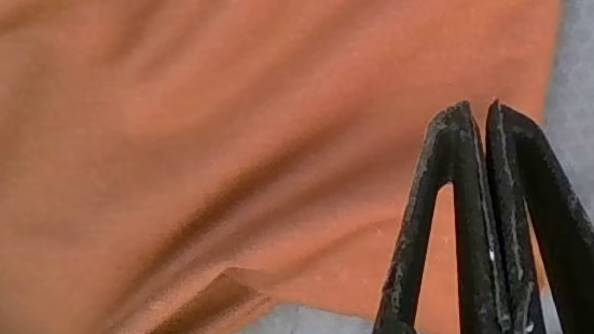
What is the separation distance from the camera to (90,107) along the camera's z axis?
271 millimetres

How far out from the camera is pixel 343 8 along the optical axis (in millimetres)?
229

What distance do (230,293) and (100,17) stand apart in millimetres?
119

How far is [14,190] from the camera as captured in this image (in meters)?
0.292

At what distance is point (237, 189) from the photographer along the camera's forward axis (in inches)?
10.56

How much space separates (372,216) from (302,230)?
0.028 m

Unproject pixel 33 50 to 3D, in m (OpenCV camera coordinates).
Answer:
(-0.092, -0.042, 0.265)

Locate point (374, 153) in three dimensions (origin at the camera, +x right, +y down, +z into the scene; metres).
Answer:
(0.028, -0.004, 0.240)

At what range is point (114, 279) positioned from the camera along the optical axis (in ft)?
0.982

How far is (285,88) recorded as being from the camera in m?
0.243

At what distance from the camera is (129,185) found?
27.9cm

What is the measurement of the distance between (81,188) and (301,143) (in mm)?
92

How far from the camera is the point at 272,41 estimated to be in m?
0.239

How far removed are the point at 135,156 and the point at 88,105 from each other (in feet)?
0.082

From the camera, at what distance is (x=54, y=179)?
0.287 metres

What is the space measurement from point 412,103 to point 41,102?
0.454 ft

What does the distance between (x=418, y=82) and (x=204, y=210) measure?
0.325 feet

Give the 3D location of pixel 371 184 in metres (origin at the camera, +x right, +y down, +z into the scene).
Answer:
(0.027, 0.006, 0.241)
